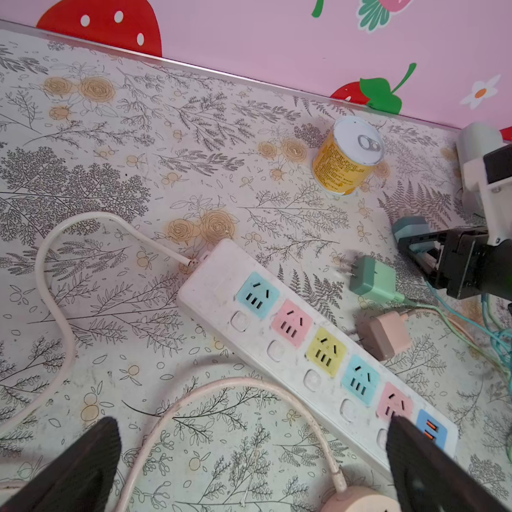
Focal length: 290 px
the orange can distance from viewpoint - 13.8in
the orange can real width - 2.7in
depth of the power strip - 10.7in
